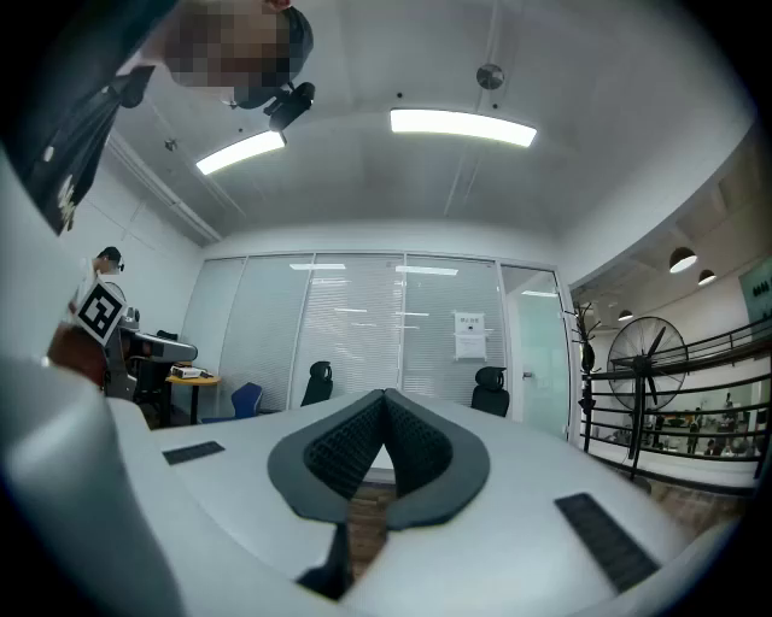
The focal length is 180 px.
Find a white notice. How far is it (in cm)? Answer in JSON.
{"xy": [469, 338], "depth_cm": 168.0}
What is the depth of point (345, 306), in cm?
186.0
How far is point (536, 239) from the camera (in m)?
1.964
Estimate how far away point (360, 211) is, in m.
2.227
